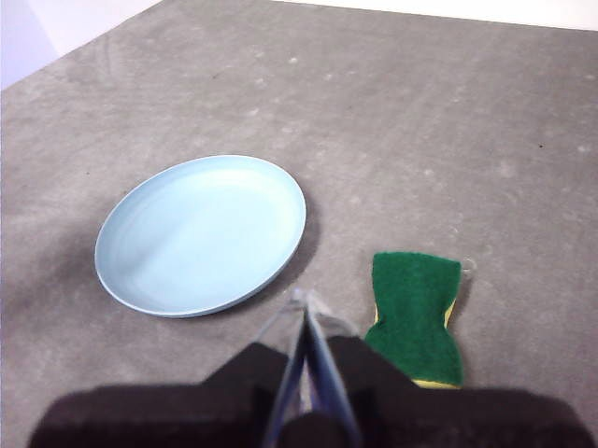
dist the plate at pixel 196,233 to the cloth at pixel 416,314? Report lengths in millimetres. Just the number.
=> 230
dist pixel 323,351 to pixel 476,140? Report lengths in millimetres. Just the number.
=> 433
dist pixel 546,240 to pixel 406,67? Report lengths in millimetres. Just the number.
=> 334
